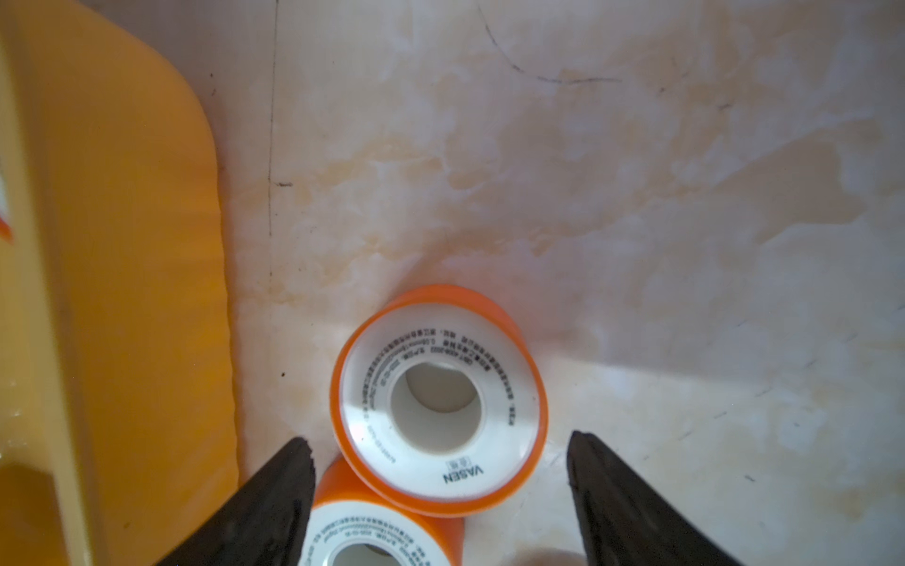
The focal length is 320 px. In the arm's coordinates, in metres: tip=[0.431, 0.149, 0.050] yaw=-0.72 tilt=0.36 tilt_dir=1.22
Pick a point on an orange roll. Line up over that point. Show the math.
Orange roll: at (439, 400)
Spot straight below the gripper: (456, 395)
Error right in the image ≈ -0.006 m
Error up in the image ≈ -0.002 m
Image right, in the arm's axes = (cos(yaw), sin(yaw)) = (cos(-0.72), sin(-0.72)) = (0.752, -0.659)
Image up, in the arm's axes = (-sin(yaw), cos(yaw)) = (0.659, 0.752)
Move = error right × image right + error up × image up = -0.006 × (0.752, -0.659) + (-0.002) × (0.659, 0.752) = (-0.006, 0.002) m
New position = tip + move = (0.431, 0.149) + (-0.006, 0.002) = (0.425, 0.151) m
Length of the move = √((-0.006)² + 0.002²) = 0.006 m
Lined up before moving (within 0.02 m)? 0.006 < 0.02, so yes
